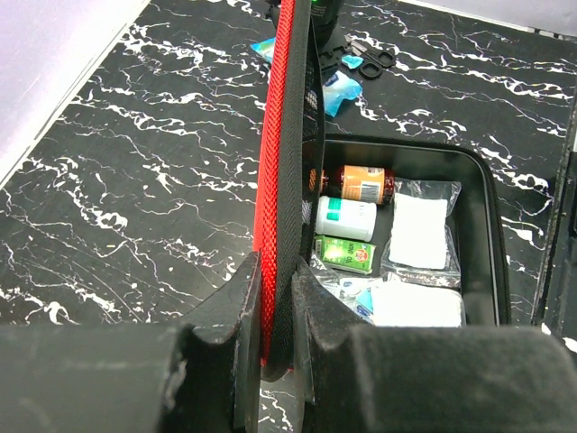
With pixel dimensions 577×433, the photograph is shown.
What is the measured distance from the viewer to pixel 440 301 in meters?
0.38

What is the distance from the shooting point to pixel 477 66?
0.54 meters

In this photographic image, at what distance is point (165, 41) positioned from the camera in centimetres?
58.9

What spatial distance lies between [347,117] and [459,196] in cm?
19.0

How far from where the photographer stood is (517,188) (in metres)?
0.46

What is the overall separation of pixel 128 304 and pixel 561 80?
68.2 cm

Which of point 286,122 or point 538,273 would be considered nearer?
point 286,122

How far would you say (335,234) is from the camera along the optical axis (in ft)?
1.36

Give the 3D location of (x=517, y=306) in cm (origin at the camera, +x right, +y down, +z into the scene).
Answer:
(27.2, 10.1, 40.2)

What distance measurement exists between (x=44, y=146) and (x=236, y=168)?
29.6 centimetres

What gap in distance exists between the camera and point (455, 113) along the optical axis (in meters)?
0.51

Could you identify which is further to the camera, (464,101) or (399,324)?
(464,101)

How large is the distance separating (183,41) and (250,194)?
0.31 meters

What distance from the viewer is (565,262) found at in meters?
0.42

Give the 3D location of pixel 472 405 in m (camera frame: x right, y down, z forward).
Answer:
(0.016, 0.016, 0.029)

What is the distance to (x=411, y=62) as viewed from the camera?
0.55 m

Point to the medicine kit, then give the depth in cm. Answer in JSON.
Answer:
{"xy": [280, 134], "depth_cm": 13.5}
